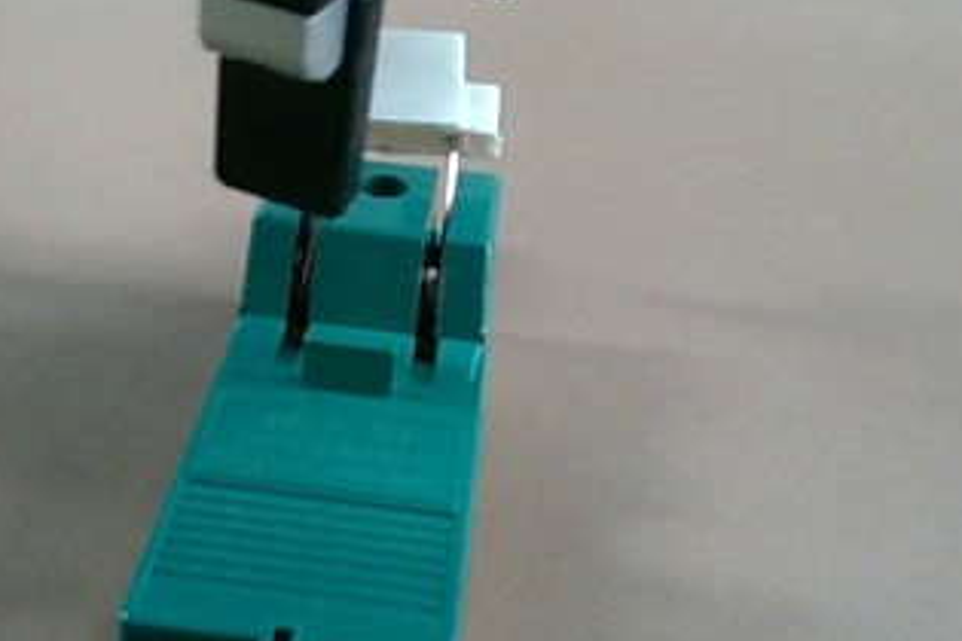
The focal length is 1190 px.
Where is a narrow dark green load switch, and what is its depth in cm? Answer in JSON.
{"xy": [294, 599], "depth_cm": 15.1}
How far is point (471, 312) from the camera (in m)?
0.196
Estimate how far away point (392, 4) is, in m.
0.434
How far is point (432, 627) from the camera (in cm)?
14.9
